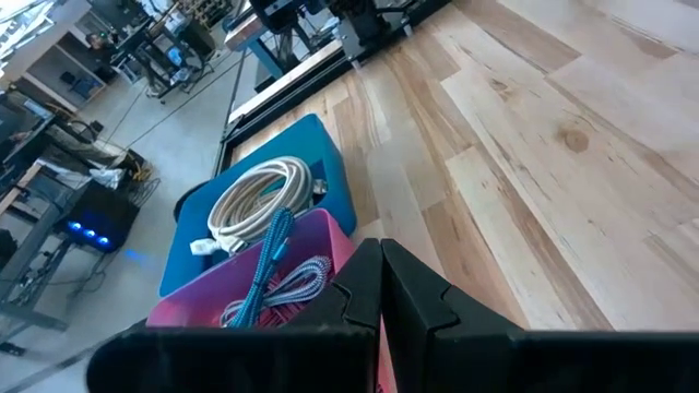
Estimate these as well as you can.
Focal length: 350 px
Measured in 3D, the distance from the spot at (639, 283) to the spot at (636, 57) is 23.2 centimeters.
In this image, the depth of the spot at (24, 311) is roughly 254.0 centimeters.
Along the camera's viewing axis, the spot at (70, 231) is 293.7 centimeters out.
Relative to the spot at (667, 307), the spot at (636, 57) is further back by 11.9 centimeters.
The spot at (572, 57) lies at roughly 37.8 centimeters from the camera.
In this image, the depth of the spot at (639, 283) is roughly 22.8 centimeters.
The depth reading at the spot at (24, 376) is 256.2 centimeters.
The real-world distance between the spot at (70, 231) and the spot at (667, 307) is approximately 374.1 centimeters.
